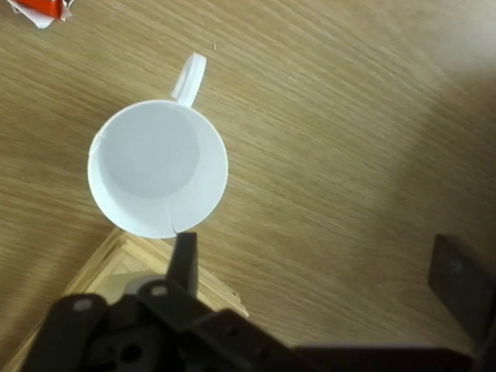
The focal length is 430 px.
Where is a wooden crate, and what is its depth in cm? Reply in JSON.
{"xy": [131, 257], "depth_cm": 24.5}
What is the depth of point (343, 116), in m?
0.32
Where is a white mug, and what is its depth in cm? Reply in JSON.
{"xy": [167, 180], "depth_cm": 24.0}
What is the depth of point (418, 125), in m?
0.34
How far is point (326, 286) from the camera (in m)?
0.35
